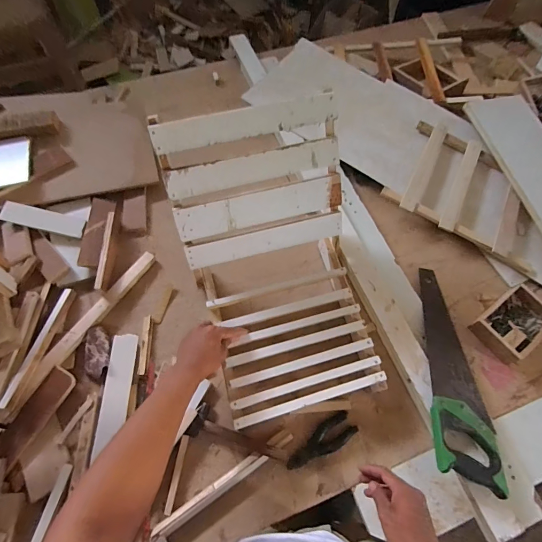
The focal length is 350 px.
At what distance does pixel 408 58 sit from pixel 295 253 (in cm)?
77.9

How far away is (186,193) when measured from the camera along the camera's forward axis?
627mm

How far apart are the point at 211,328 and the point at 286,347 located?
0.16 metres

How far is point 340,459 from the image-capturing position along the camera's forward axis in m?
0.64

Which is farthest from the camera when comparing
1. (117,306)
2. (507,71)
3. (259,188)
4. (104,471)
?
(507,71)

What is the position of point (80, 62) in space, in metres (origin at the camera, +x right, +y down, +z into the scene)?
(-1.064, -1.162, 1.937)

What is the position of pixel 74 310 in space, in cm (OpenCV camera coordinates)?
(-42.5, 8.5, 75.0)

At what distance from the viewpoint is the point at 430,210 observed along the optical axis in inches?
32.65

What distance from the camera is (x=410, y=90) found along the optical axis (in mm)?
999

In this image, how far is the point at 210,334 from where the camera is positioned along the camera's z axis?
1.990ft

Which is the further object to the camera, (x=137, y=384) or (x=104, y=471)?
(x=137, y=384)

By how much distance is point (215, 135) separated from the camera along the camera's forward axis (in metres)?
0.59

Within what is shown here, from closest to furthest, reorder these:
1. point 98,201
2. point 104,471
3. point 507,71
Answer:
point 104,471, point 98,201, point 507,71

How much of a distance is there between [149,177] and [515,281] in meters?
0.91

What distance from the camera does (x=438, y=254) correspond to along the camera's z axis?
2.686ft

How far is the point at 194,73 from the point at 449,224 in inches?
32.60

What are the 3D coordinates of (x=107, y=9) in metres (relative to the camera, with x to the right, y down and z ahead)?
(-1.002, -1.597, 2.122)

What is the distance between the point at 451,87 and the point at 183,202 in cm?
88.7

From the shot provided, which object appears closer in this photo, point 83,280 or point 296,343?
point 296,343

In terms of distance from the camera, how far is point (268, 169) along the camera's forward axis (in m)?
0.64

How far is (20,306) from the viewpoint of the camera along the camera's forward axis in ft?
2.34

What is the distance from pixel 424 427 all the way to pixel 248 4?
8.696 feet

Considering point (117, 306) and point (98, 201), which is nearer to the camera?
point (117, 306)
